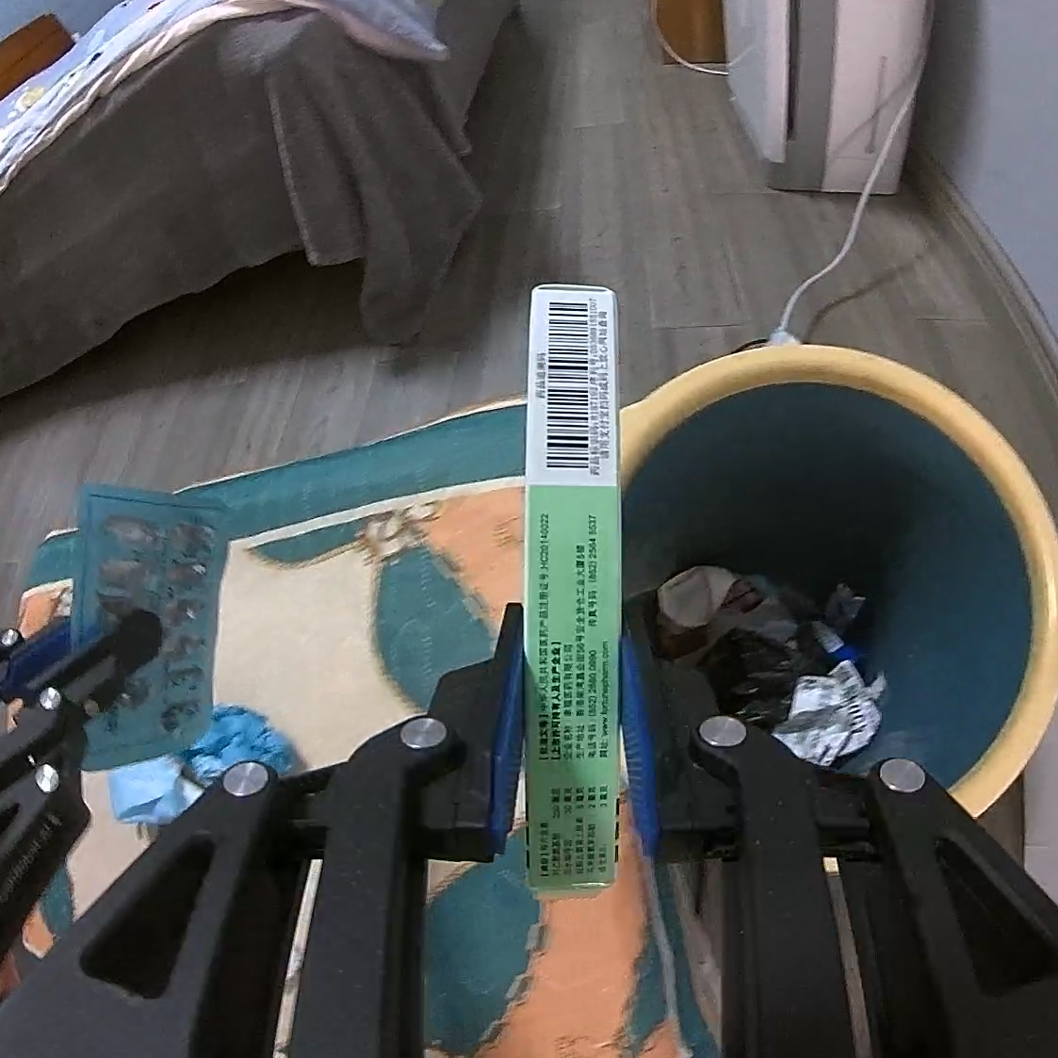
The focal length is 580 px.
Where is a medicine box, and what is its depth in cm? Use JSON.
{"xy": [574, 529], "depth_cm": 10.7}
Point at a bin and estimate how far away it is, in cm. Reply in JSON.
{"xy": [1043, 529], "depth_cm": 22.4}
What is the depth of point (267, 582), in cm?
31.3
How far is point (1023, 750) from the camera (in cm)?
17.7
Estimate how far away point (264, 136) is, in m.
0.505
